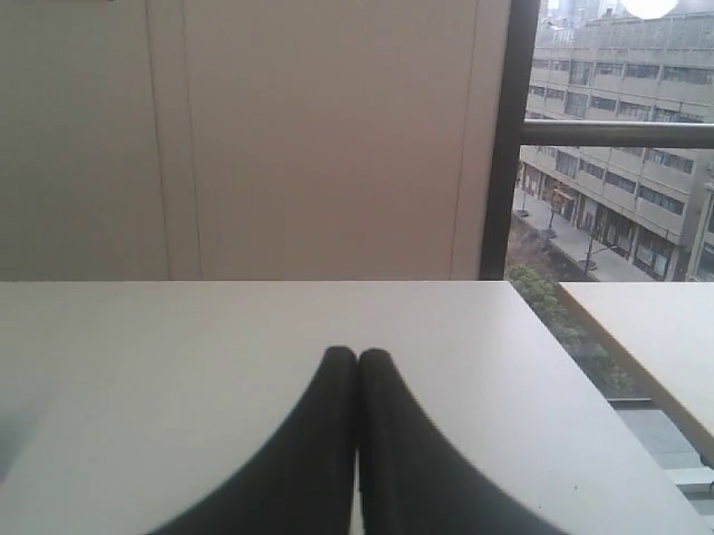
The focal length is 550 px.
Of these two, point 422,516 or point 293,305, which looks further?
point 293,305

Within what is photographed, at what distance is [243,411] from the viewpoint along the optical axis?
47.9 cm

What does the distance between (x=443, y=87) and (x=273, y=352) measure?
470 millimetres

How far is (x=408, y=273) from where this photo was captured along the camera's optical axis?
34.80 inches

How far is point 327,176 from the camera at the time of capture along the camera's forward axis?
0.830 metres

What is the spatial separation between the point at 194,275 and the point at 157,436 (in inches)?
16.49

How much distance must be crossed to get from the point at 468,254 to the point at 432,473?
2.761 ft

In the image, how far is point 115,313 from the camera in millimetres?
655

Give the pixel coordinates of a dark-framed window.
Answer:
(509, 134)

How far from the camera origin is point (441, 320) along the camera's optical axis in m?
0.649

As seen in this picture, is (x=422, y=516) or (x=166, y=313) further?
(x=166, y=313)

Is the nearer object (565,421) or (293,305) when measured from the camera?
(565,421)

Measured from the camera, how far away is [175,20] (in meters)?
0.735

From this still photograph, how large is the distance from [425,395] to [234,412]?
0.171 meters

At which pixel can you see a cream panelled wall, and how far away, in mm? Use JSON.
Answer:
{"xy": [280, 134], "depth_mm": 801}

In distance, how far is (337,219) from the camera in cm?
84.9

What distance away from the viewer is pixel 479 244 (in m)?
0.894

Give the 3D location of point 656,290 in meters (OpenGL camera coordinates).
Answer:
(0.428, -0.069, -0.789)

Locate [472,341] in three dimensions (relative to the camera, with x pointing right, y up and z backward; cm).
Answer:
(12.8, -10.9, -60.4)
